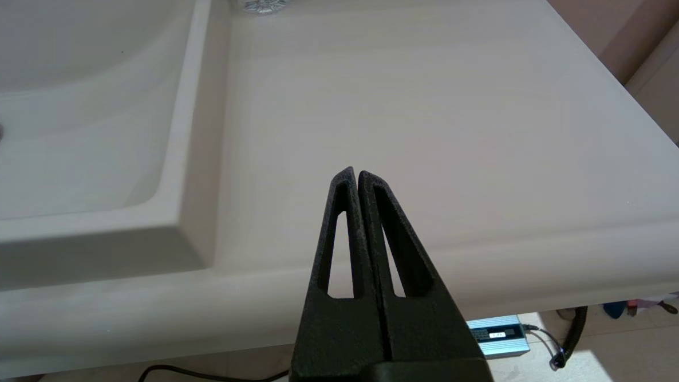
From the lens, the counter @ x=423, y=105 is about 13.5 inches away.
Pixel x=285, y=122 is at a depth of 13.0 inches.
The range from the camera to pixel x=283, y=12 is 17.3 inches.
In this image, the depth of pixel x=70, y=72 is roughly 16.9 inches.
Of pixel x=48, y=111 and pixel x=624, y=244, the one farther from the camera is pixel x=48, y=111.
Of pixel x=165, y=314 and pixel x=635, y=315, the lower depth value goes to pixel x=165, y=314.
The direct distance between pixel x=70, y=72 and the counter @ x=423, y=105 works out to 16.2 inches.
